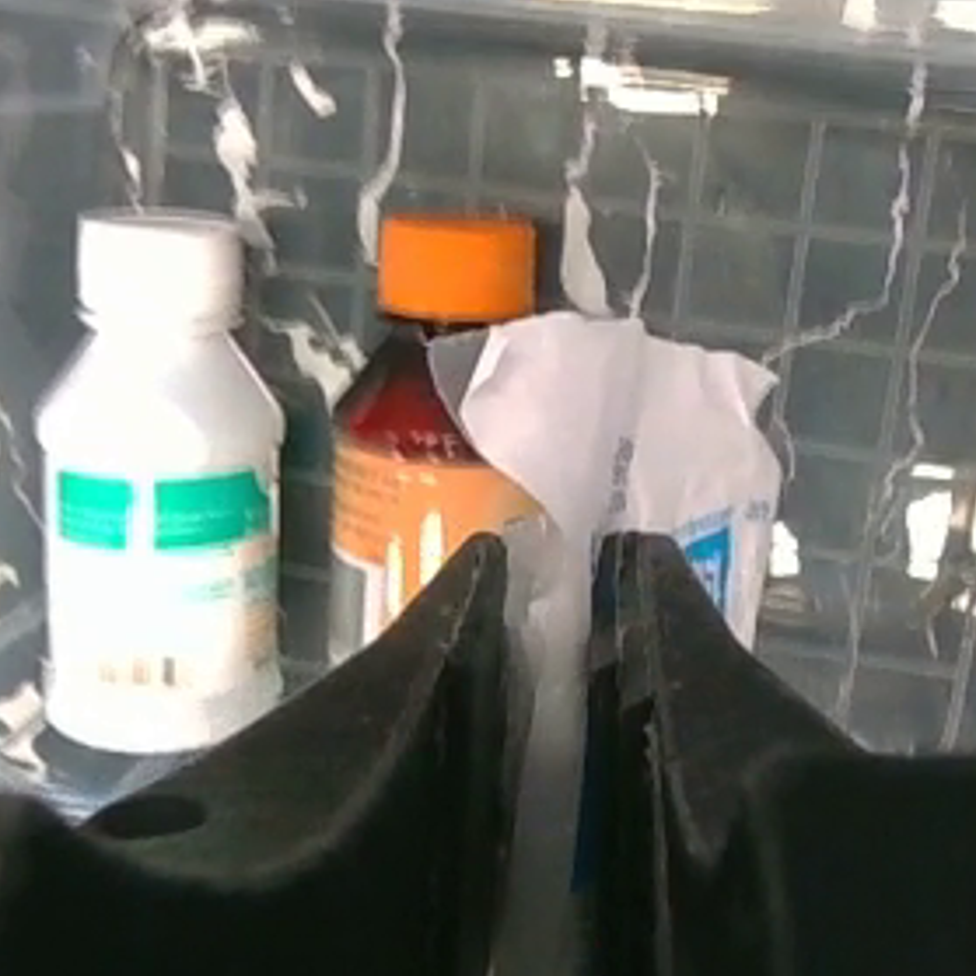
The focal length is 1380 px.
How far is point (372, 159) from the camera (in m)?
0.278
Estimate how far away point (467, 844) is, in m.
0.107
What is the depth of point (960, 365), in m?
0.272
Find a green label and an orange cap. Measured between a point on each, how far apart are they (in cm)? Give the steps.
Green label: pixel (204, 512), depth: about 25.4 cm
Orange cap: pixel (456, 267), depth: about 24.2 cm
Difference across the image: about 6.5 cm
Depth difference = 25.4 - 24.2 = 1.2 cm
Distance = sqrt(difference across the image^2 + depth difference^2) = sqrt(6.5^2 + 1.2^2) = 6.6 cm
